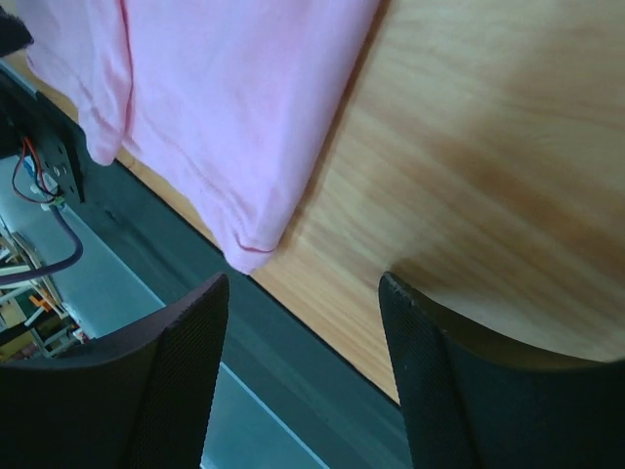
The sideways correction needed to align the end effector with the pink cloth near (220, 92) is 3.5 cm to the left.
The forward distance from the fingertips along the tool axis to the pink cloth is 6.4 cm.
